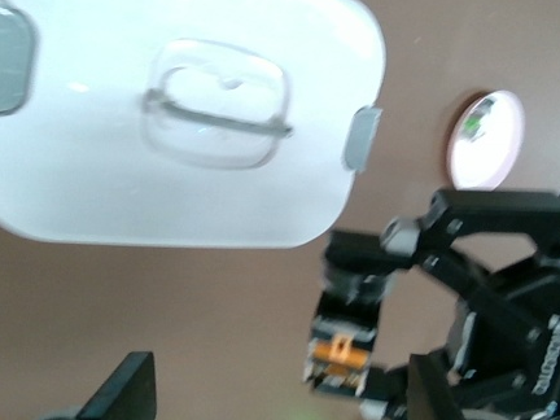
The difference in camera distance, the point at (377, 161) minus the point at (186, 215), is 12 inches.
The distance separating the point at (186, 215) and the point at (87, 218) is roughly 3 inches.
The point at (292, 310) sits 29 inches from the camera.
The camera is separated from the point at (90, 377) by 24 inches.
